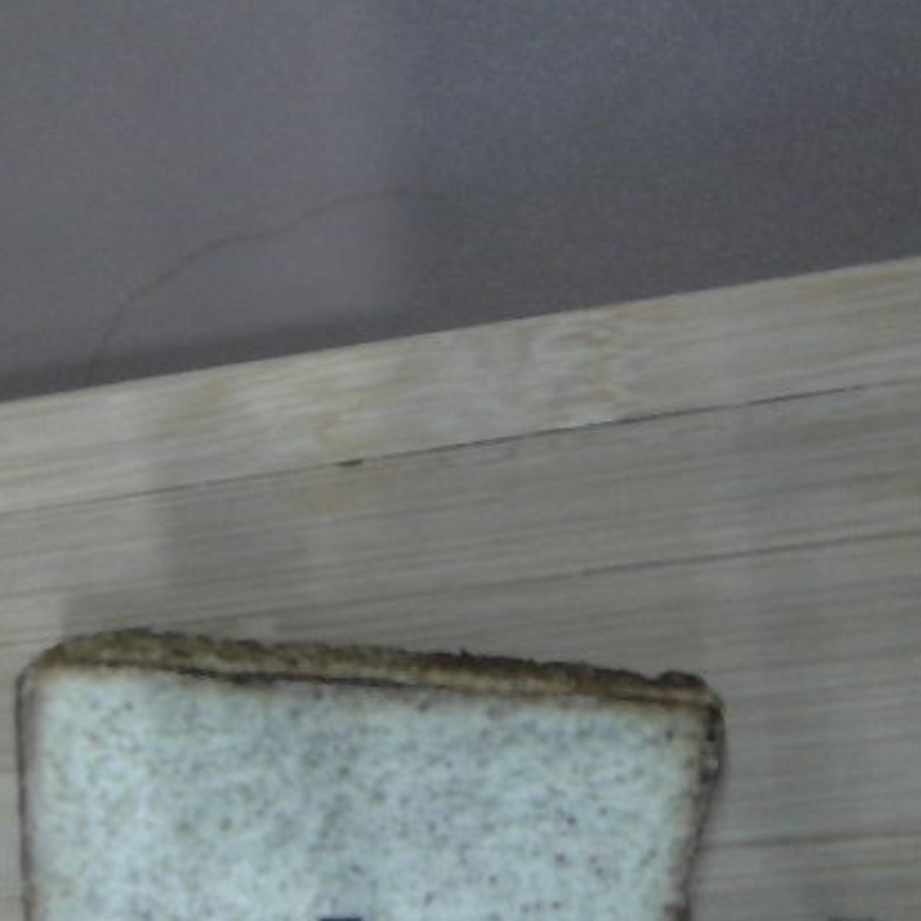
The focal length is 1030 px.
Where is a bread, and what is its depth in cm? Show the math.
Pixel: (224, 788)
Opposite edges: (23, 782), (710, 782)
Size in the image = 710 - 23 = 687 px
Physical size ~ 10.7 cm
Distance = focal length * physical size / size in the image = 1030 * 10.7 / 687 = 16.0 cm
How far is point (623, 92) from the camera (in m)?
0.180
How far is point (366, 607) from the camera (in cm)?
17.0
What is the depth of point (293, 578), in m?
0.172
